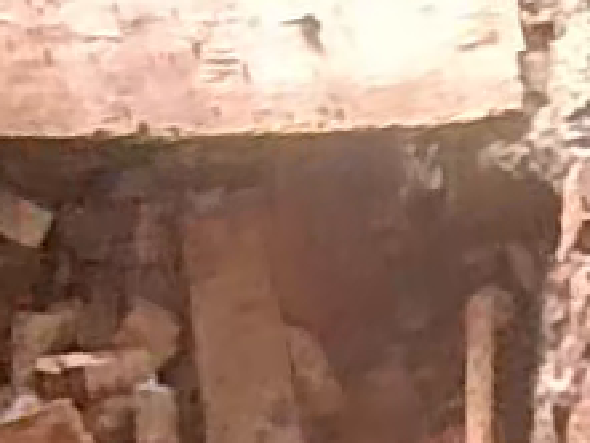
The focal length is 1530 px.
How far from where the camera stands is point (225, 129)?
143.5 centimetres

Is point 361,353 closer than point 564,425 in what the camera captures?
No

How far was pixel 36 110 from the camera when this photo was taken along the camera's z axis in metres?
1.41

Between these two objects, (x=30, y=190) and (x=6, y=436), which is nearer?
(x=6, y=436)

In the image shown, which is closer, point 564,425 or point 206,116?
point 564,425

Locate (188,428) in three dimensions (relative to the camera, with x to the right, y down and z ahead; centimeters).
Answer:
(-9.5, 18.3, 136.2)

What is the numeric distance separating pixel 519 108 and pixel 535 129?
2.7 centimetres

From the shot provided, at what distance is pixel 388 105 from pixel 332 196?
4.23 inches

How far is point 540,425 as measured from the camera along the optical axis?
128.5cm

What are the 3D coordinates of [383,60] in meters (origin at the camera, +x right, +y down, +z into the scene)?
(0.082, -0.151, 1.437)

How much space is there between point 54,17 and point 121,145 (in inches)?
5.72

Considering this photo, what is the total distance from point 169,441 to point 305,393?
0.15m

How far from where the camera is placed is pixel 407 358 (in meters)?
1.44

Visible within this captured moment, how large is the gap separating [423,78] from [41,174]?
14.45 inches

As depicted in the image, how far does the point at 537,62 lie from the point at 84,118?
42.2cm

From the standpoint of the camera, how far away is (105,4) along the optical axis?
147.3 centimetres

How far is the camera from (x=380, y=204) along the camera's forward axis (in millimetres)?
1450

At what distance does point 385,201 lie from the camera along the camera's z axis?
1.45 m

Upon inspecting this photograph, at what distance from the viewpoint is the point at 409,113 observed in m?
1.42

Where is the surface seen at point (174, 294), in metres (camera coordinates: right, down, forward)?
(-0.113, 0.069, 1.443)

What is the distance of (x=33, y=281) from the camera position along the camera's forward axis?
142.3cm
